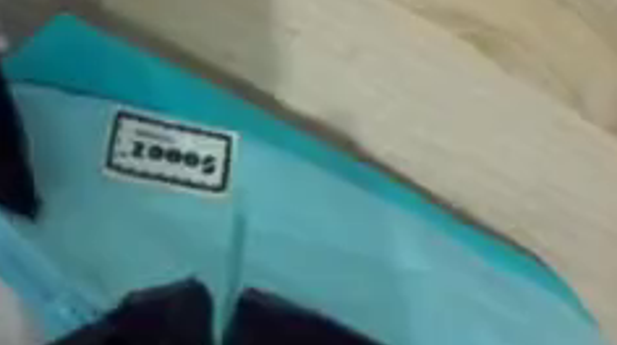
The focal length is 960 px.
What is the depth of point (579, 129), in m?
0.320
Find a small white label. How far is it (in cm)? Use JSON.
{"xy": [168, 152], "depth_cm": 25.1}
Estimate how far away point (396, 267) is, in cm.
23.1
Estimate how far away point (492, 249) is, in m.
0.312
